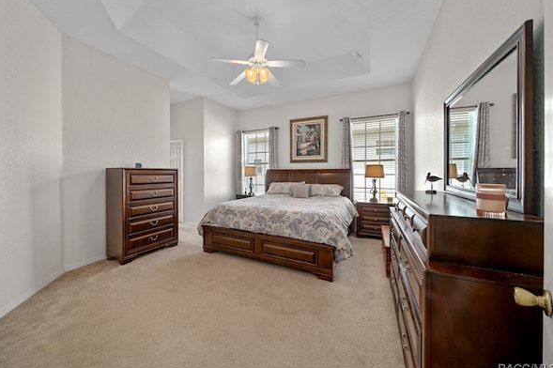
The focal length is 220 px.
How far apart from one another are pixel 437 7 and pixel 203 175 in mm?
4577

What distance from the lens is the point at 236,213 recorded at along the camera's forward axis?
3.19m

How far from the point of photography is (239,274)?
269 centimetres

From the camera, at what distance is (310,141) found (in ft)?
17.3

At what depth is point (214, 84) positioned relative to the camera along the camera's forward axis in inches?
165

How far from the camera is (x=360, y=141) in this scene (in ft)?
16.0

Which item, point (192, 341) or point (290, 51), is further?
point (290, 51)

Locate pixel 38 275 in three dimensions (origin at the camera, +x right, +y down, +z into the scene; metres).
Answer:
(-2.52, 0.97, 2.30)

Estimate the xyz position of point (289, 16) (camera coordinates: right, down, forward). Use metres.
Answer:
(0.16, -2.13, 2.82)

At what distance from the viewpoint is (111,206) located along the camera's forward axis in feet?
10.2

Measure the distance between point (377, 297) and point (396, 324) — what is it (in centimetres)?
39

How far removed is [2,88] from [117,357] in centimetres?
244

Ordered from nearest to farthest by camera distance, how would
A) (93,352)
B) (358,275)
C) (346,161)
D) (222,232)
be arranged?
(93,352)
(358,275)
(222,232)
(346,161)

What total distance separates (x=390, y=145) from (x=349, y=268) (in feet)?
9.45

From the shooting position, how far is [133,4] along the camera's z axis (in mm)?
2527

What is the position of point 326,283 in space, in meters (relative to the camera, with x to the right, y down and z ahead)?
(0.54, 1.09, 2.54)

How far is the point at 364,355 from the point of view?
156cm

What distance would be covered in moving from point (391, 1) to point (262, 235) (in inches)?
114

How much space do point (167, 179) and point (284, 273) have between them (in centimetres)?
235

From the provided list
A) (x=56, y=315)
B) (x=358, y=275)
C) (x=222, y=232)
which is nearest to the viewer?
(x=56, y=315)

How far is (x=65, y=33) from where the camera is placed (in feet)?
8.66

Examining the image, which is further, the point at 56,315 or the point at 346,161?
the point at 346,161

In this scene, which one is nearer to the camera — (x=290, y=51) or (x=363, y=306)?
(x=363, y=306)
